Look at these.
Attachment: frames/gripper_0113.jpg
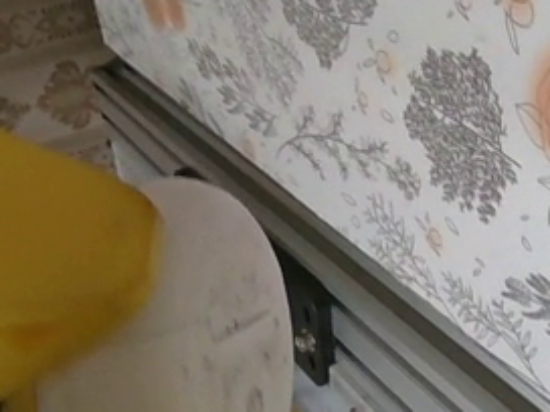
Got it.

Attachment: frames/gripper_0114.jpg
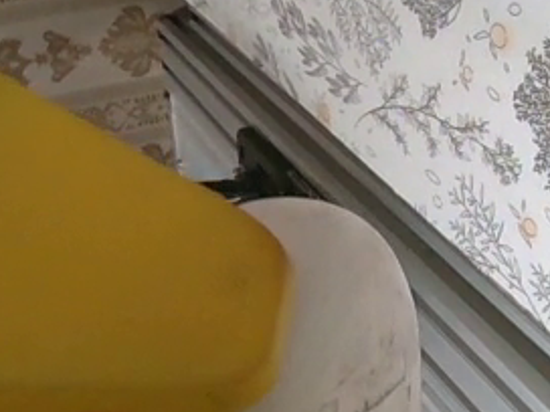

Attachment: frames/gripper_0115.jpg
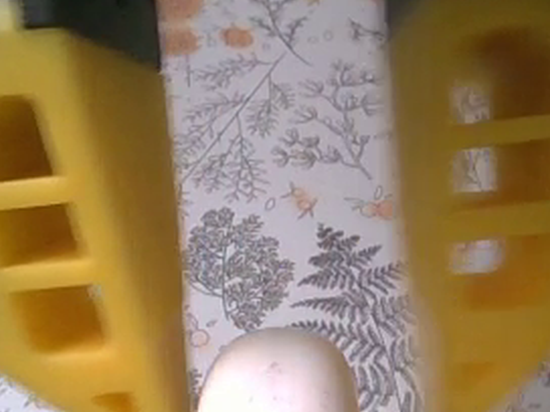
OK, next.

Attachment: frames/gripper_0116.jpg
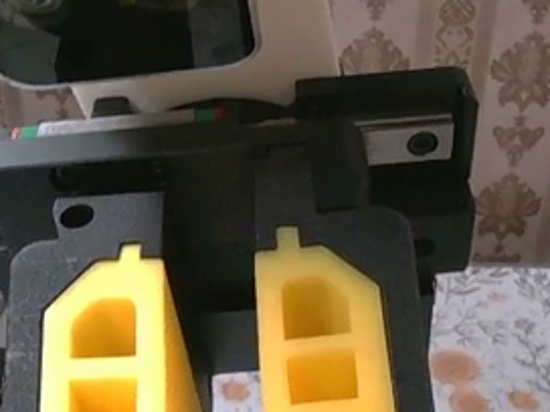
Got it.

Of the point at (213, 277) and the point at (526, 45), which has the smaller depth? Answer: It's the point at (213, 277).
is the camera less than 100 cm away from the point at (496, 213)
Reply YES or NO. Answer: YES.
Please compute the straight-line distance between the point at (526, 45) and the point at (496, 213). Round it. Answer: It comes to 17 cm.
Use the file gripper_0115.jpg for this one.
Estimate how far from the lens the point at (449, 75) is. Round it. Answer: It's roughly 8 cm from the lens.
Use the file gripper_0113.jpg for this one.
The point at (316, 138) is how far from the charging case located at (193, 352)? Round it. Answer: It's about 29 cm.
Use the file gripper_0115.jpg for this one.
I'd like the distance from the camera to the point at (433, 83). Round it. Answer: Around 8 cm.
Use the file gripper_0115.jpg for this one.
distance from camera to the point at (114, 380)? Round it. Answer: It's about 10 cm away.
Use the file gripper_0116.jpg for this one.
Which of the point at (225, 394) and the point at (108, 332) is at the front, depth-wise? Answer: The point at (108, 332) is nearer.
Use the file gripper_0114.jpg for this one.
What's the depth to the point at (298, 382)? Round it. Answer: Looks like 7 cm.
